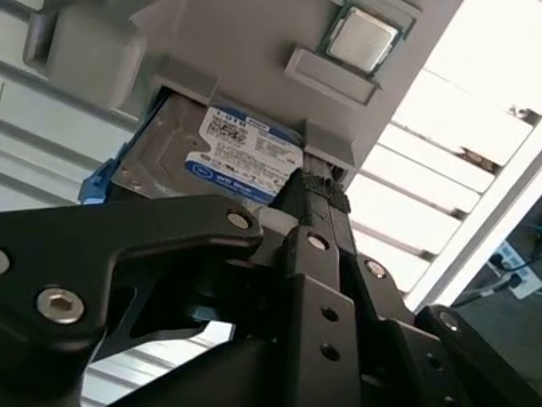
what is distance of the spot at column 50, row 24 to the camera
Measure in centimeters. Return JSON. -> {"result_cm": 29.3}
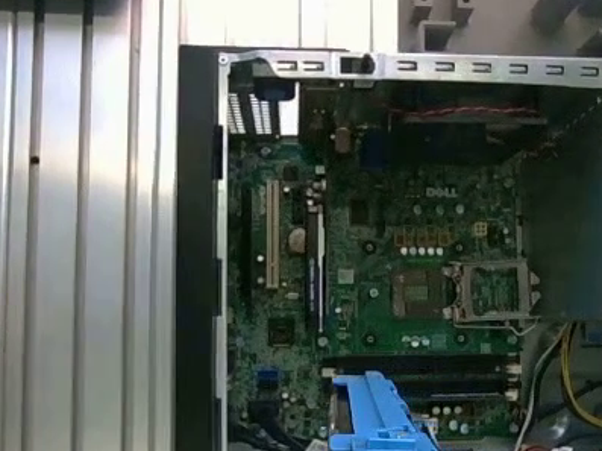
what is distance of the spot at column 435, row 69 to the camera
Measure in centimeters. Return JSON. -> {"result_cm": 35.1}
